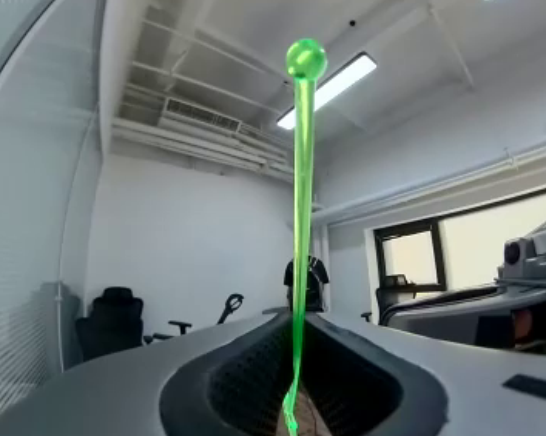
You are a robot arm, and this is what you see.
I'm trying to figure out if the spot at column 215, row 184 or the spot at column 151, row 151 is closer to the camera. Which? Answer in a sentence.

The spot at column 151, row 151 is nearer.

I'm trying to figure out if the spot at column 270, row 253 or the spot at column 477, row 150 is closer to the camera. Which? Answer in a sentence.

The spot at column 477, row 150 is nearer.

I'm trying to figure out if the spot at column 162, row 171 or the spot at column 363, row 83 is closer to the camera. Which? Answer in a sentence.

The spot at column 363, row 83 is nearer.

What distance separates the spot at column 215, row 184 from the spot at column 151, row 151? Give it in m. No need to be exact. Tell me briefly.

Around 0.9 meters, point to point.

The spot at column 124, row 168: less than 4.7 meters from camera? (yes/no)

Yes

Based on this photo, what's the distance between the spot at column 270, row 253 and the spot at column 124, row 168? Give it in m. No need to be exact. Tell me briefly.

Roughly 2.3 meters.

